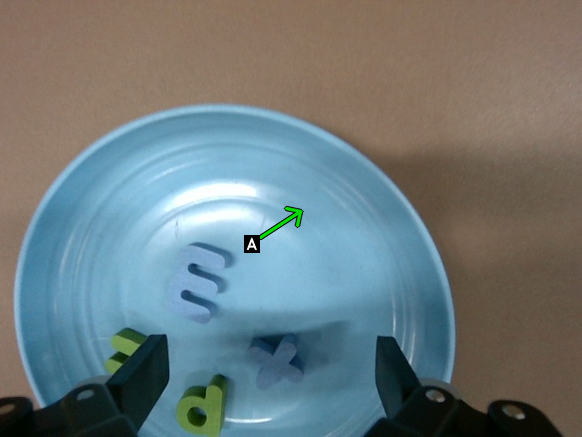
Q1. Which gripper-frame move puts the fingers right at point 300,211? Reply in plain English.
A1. To get to point 300,211: 13 mm to the right, 67 mm up and 6 mm forward.

